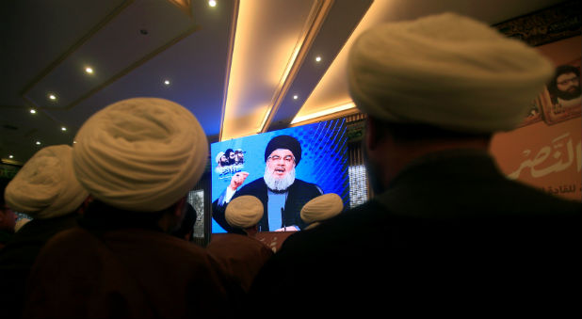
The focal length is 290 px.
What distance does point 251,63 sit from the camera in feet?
17.7

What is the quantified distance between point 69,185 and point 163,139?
0.87 metres

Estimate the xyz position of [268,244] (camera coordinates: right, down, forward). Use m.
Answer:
(-0.42, 1.59, 5.38)

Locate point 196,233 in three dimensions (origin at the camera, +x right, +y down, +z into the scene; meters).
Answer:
(-3.59, 2.83, 10.88)

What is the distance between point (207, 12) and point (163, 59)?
1.46 meters

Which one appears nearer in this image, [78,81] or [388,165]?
[388,165]

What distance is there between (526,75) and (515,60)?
0.04 meters

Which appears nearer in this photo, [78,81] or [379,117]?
[379,117]

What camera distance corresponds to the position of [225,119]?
7.57 m

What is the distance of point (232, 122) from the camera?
777 centimetres

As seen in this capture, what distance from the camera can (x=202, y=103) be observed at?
6.33m

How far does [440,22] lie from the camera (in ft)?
2.07

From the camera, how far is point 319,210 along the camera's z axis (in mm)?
3764

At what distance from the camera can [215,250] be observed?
2.15 meters

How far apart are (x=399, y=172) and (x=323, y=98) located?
236 inches

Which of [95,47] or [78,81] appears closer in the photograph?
[95,47]

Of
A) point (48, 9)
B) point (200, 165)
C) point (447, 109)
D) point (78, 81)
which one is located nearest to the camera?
point (447, 109)

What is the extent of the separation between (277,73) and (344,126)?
1.69m

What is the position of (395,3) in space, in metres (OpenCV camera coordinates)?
(1.44, -2.16, 3.96)

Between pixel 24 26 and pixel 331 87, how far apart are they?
501cm

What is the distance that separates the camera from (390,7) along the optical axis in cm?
404

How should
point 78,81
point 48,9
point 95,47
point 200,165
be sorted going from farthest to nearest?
point 78,81, point 95,47, point 48,9, point 200,165

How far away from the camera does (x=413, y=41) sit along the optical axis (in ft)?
1.99
